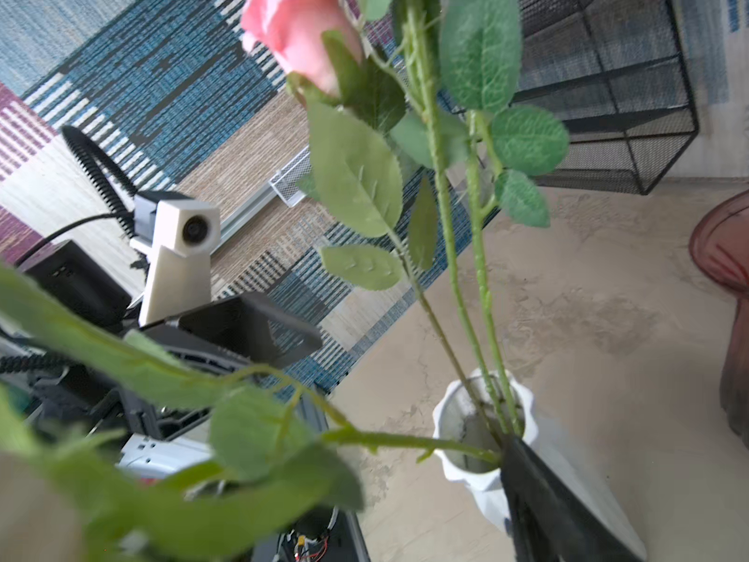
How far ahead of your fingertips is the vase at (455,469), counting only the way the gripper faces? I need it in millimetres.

57 mm

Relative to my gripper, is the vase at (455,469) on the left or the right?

right

